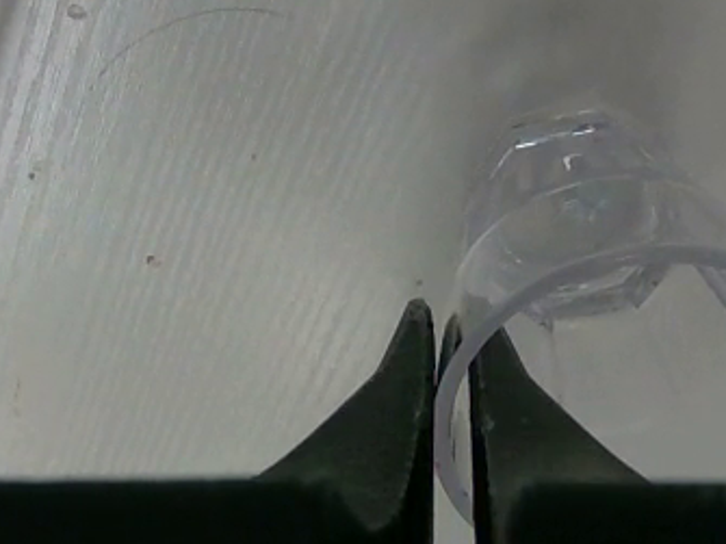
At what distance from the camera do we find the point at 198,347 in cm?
19.9

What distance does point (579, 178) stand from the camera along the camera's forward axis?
0.580 ft

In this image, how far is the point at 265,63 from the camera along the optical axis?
168 mm

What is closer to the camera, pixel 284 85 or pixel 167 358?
pixel 284 85

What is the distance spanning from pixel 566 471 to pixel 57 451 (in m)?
0.162

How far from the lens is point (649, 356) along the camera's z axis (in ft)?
0.673

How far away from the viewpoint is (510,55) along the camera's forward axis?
0.553 ft

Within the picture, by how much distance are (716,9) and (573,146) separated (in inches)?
1.62

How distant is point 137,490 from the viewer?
3.7 centimetres

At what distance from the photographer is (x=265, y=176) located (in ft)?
0.589

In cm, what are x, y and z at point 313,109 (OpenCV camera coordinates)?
(-1.0, -3.3, 17.3)

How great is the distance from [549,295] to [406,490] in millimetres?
129

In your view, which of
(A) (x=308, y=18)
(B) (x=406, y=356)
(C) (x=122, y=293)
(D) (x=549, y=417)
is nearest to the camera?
(D) (x=549, y=417)

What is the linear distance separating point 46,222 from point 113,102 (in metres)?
0.030

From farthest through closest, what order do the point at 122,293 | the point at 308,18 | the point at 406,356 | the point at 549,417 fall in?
the point at 122,293 → the point at 308,18 → the point at 406,356 → the point at 549,417

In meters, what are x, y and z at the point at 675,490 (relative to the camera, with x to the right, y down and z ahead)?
(0.013, 0.009, 0.034)

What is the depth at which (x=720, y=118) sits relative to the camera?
17.7cm

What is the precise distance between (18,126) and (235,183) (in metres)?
0.043

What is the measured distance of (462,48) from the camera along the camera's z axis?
16.8cm

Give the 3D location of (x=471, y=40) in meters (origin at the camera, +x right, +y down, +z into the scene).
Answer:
(0.022, -0.047, 0.167)

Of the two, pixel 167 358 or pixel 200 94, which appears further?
pixel 167 358
